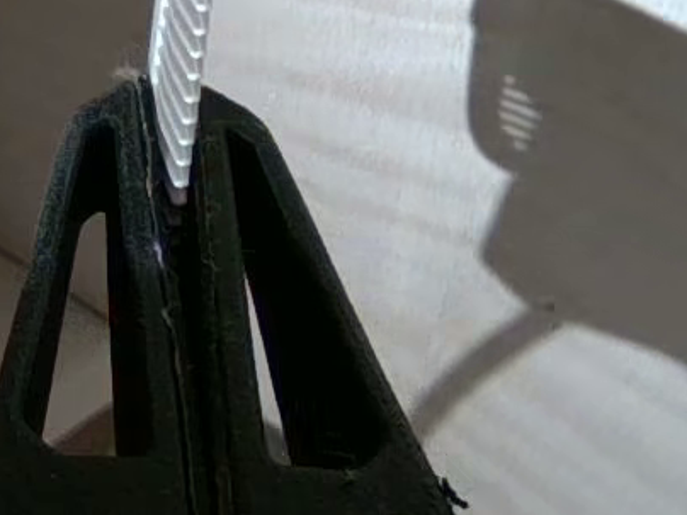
Query: Nearer to camera: the spot at (155, 296), or the spot at (538, 240)?
A: the spot at (155, 296) B: the spot at (538, 240)
Result: A: the spot at (155, 296)
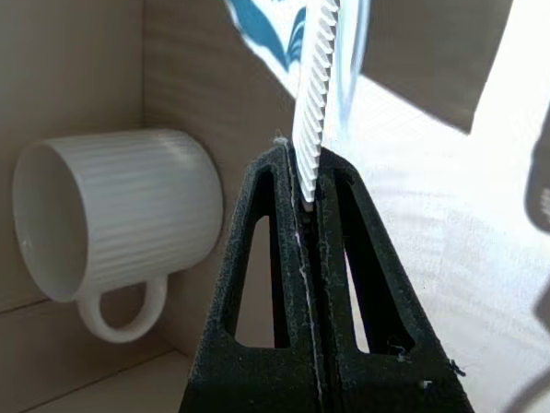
Query: Nearer to camera: the spot at (178, 189), or the spot at (401, 171)?
A: the spot at (178, 189) B: the spot at (401, 171)
Result: B: the spot at (401, 171)
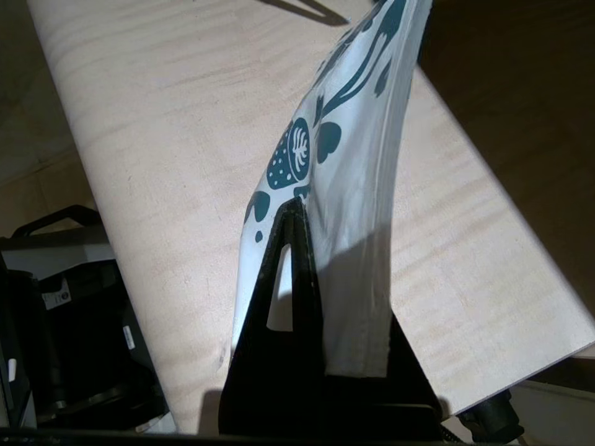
Query: Nearer to camera: the spot at (579, 44), or the spot at (67, 202)?
A: the spot at (579, 44) B: the spot at (67, 202)
Result: A: the spot at (579, 44)
